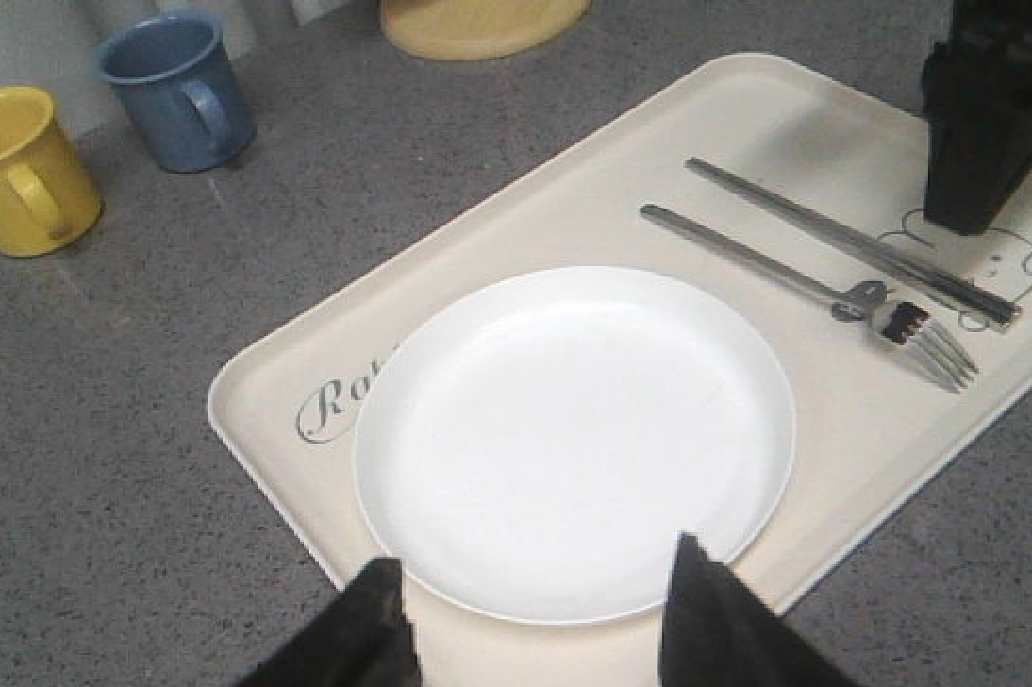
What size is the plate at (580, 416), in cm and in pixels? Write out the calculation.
Real size: about 18.2 cm
Opposite edges: (353, 445), (793, 445)
Size in pixels = 793 - 353 = 440 px
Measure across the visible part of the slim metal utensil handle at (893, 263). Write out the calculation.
Real size: about 18.6 cm
Opposite edges: (687, 165), (1013, 320)
Size in pixels = sqrt((1013 - 687)^2 + (320 - 165)^2) = 361 px
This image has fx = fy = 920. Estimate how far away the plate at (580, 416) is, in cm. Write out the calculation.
Distance from the camera = focal length * real size / size in pixels = 920 * 18.2 / 440 = 38.1 cm
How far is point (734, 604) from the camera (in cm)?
10.1
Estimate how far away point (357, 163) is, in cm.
55.6
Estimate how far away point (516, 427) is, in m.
0.407
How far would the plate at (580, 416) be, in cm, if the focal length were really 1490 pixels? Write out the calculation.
Distance from the camera = focal length * real size / size in pixels = 1490 * 18.2 / 440 = 61.6 cm
